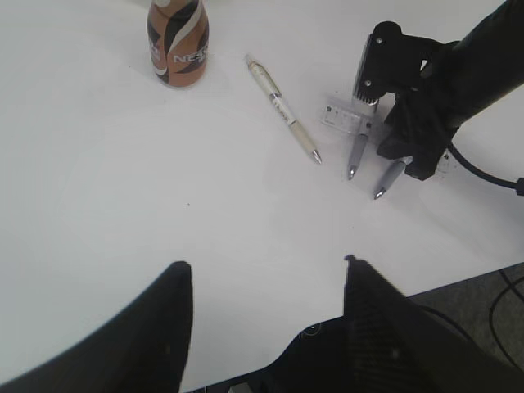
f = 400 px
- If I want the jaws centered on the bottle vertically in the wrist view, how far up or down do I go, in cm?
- up by 8 centimeters
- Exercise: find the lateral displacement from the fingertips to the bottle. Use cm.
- left by 8 centimeters
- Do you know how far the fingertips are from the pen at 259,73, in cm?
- 37 centimeters
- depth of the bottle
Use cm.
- 34 centimeters
